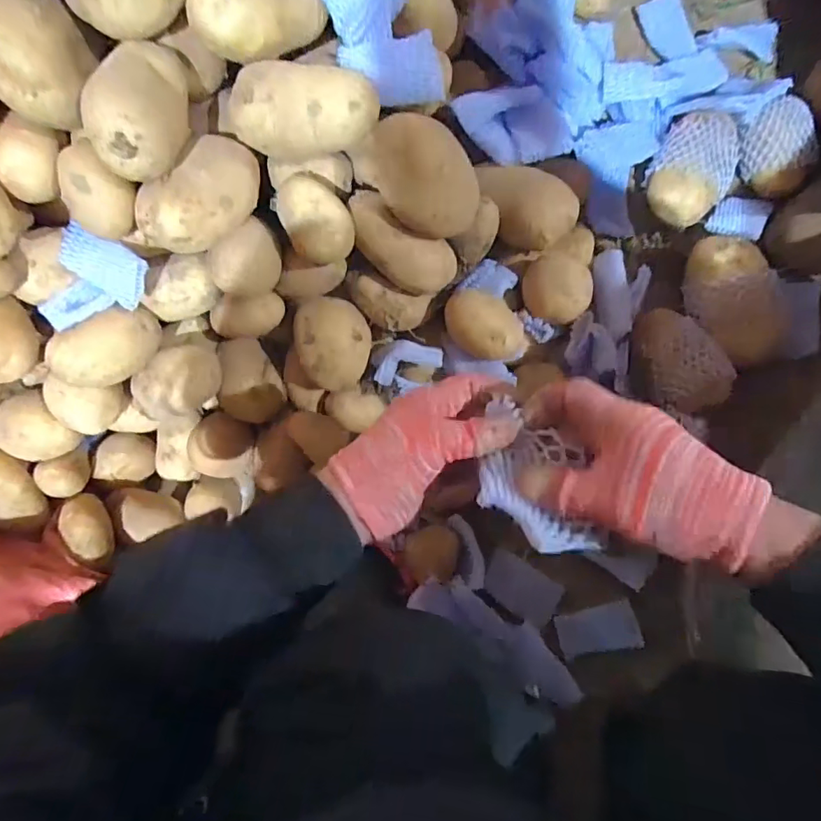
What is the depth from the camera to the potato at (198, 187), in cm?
48.6
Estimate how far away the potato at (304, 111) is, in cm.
48.3
